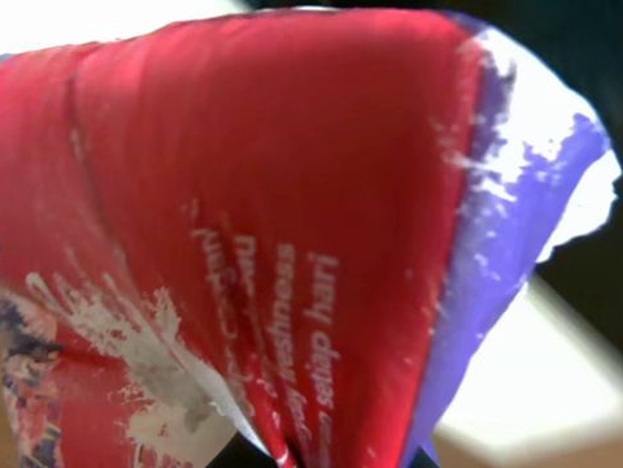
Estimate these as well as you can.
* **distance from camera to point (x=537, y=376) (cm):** 79.1
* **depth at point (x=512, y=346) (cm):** 75.3
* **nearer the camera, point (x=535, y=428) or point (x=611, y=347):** point (x=611, y=347)
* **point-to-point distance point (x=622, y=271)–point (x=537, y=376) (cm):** 26.7
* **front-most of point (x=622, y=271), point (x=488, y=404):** point (x=622, y=271)
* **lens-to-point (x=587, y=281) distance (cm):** 65.6
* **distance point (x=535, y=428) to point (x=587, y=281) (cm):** 41.1
